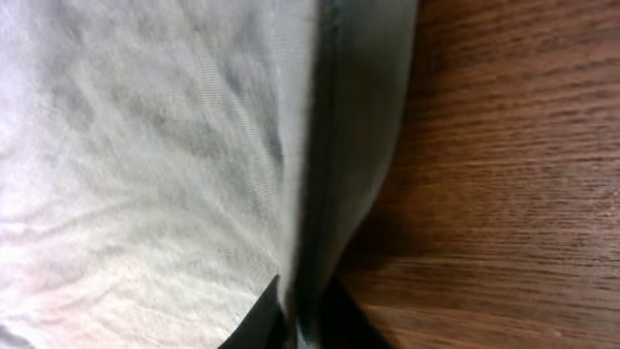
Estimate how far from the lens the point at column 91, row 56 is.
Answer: Maybe 9.3 centimetres.
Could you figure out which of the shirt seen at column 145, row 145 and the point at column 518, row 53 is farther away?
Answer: It's the shirt seen at column 145, row 145.
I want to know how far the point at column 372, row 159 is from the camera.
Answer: Around 7.2 centimetres.
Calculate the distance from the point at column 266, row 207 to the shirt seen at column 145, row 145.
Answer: Just about 4.5 centimetres.
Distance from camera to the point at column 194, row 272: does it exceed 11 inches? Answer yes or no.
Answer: no
